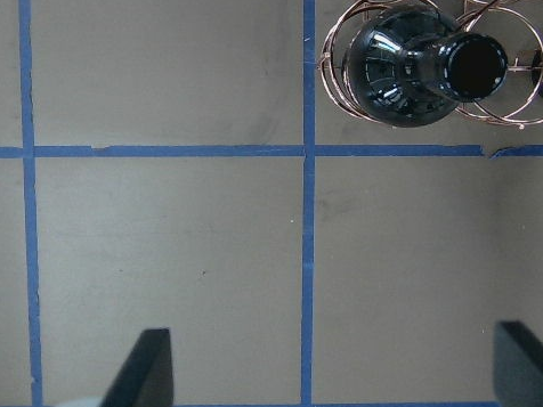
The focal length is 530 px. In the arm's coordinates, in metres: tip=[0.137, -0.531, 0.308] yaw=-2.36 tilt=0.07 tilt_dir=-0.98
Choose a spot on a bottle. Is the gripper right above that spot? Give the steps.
Bottle: at (410, 66)
Spot straight below the gripper: (300, 197)
Error right in the picture ~ 0.052 m
Error up in the picture ~ 0.094 m
Picture right, in the arm's axes = (cos(yaw), sin(yaw)) = (cos(-2.36), sin(-2.36)) = (-0.710, -0.704)
Picture up, in the arm's axes = (-sin(yaw), cos(yaw)) = (0.704, -0.710)
Move = error right * picture right + error up * picture up = 0.052 * (-0.710, -0.704) + 0.094 * (0.704, -0.710) = (0.029, -0.103) m
Target = tip + move = (0.137, -0.531) + (0.029, -0.103) = (0.166, -0.634) m
Distance to move = sqrt(0.029**2 + (-0.103)**2) = 0.107 m
Lined up (within 0.02 m)? 0.107 >= 0.02, so no
